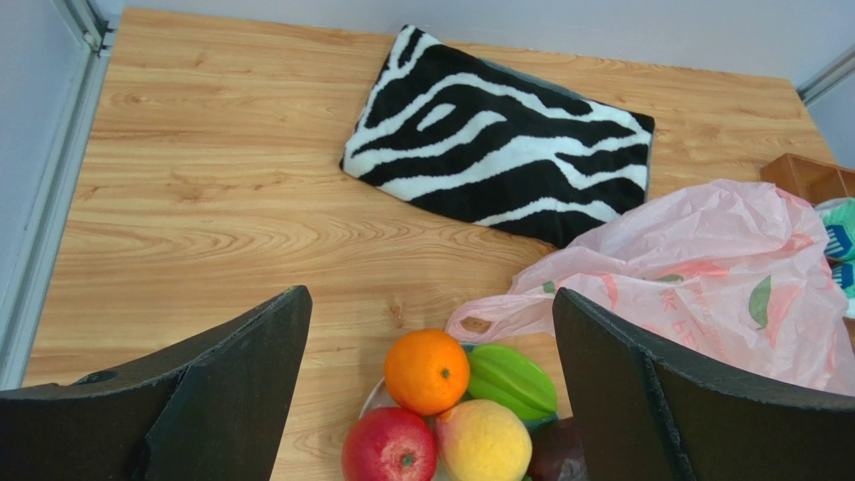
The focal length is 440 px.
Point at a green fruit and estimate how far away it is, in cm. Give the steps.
Location: (509, 381)
Opposite edges: (468, 362), (556, 401)
Apparent span = √((556 - 468)² + (401 - 362)²) = 96 px
True span ≈ 9.2 cm
Depth = focal length · true span / apparent span = 440 · 9.2 / 96 = 42.2 cm
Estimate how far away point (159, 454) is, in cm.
6.9
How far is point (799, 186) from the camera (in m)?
0.62
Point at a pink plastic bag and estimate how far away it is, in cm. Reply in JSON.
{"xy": [705, 266], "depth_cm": 42.4}
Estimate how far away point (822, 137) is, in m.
0.76
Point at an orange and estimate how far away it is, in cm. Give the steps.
Location: (425, 368)
Opposite edges: (426, 329), (426, 415)
Apparent span = 415 - 329 = 86 px
True span ≈ 7.1 cm
Depth = focal length · true span / apparent span = 440 · 7.1 / 86 = 36.3 cm
